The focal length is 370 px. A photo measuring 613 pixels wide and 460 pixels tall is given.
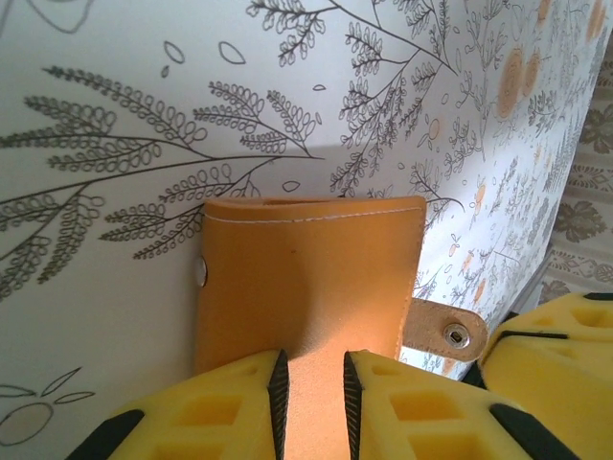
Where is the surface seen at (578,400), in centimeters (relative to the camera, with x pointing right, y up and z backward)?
(5.9, -3.7, -8.0)

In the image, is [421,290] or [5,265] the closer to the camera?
[5,265]

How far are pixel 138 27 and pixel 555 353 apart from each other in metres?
0.112

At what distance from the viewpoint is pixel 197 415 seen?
0.231 feet

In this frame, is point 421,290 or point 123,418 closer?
point 123,418

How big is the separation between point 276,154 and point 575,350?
3.44 inches

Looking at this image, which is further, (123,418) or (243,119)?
(243,119)

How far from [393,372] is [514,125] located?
233mm

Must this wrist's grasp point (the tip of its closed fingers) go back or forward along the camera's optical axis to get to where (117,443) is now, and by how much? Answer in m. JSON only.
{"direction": "back", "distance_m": 0.039}

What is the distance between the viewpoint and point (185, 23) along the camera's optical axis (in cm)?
6.9

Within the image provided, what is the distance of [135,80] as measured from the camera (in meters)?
0.066

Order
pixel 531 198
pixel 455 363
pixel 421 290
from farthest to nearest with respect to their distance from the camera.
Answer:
pixel 531 198
pixel 455 363
pixel 421 290

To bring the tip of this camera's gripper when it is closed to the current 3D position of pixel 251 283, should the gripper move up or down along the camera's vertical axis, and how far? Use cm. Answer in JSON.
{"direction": "up", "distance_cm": 2.3}

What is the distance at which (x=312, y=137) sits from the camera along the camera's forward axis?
0.342ft

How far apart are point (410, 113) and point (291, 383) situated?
0.104 meters

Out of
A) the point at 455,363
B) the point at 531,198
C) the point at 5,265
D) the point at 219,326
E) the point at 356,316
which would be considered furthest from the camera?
the point at 531,198

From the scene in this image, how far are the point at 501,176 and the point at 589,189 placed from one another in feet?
1.326

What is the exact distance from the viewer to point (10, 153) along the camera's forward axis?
5.6cm

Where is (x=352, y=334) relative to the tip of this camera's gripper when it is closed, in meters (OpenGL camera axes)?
(0.011, 0.002, -0.020)

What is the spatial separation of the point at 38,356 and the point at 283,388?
1.88 inches

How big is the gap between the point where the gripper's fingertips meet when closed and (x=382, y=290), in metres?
0.036

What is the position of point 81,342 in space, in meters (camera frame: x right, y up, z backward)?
(-0.044, -0.022, -0.072)

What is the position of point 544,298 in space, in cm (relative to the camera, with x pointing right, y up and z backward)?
(40.3, -11.6, -63.5)

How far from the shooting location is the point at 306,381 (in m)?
0.106

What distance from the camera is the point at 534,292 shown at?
0.581 m

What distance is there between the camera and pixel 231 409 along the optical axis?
2.65 inches

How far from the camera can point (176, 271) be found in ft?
0.274
